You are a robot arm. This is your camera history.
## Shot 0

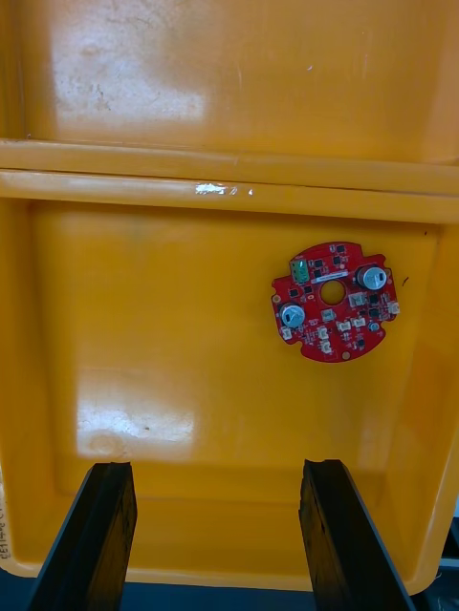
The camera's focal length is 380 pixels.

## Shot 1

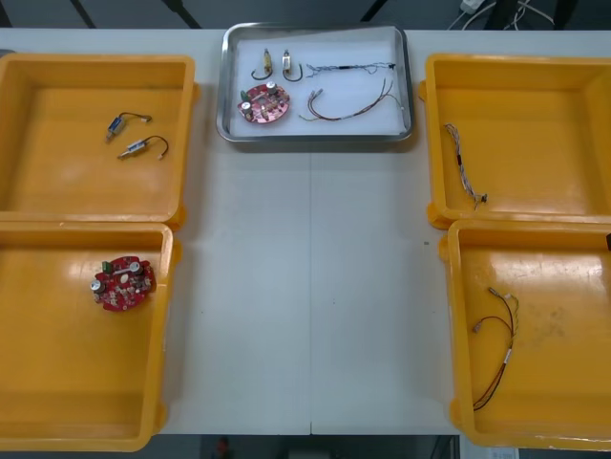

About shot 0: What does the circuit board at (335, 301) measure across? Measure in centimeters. 9.1 cm
